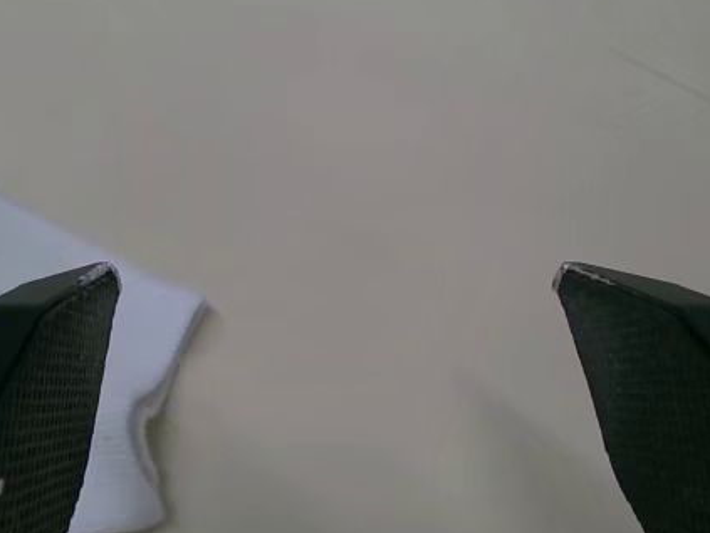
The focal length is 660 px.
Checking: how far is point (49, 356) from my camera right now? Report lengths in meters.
Roughly 0.072 meters.
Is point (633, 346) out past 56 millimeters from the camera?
yes
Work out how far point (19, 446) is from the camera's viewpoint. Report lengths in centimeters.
The camera is 6.5 centimeters from point (19, 446).
